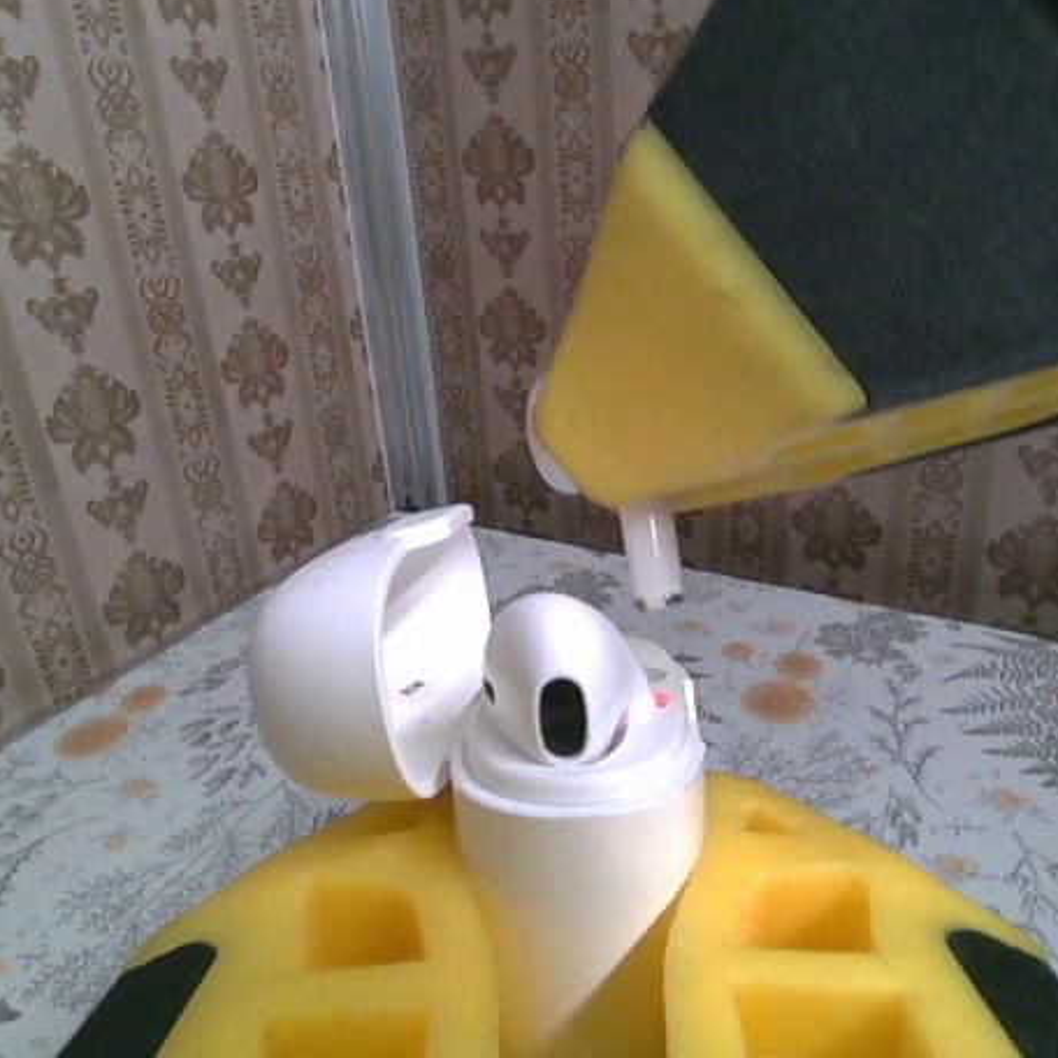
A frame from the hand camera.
If a second camera were placed far out along the first camera's view direction, facing back at it, which object would it see as closer, the metal corner post @ (397, 281) or the tiny white earbud @ (562, 674)?
Options: the metal corner post | the tiny white earbud
Answer: the metal corner post
Which side of the photo is the lid @ (365, 646) on, left or right?
Options: right | left
Answer: left
Seen from the reverse side of a transparent slide of this photo, which side of the tiny white earbud @ (562, 674) is the metal corner post @ (397, 281) on: right or left?
Options: right | left
Answer: right
Is it false that the lid @ (365, 646) is closer to the camera than the metal corner post @ (397, 281)?
Options: yes | no
Answer: no
To move the view from the tiny white earbud @ (562, 674) over to the lid @ (365, 646), should the camera pan right or left?
Options: right | left
Answer: left
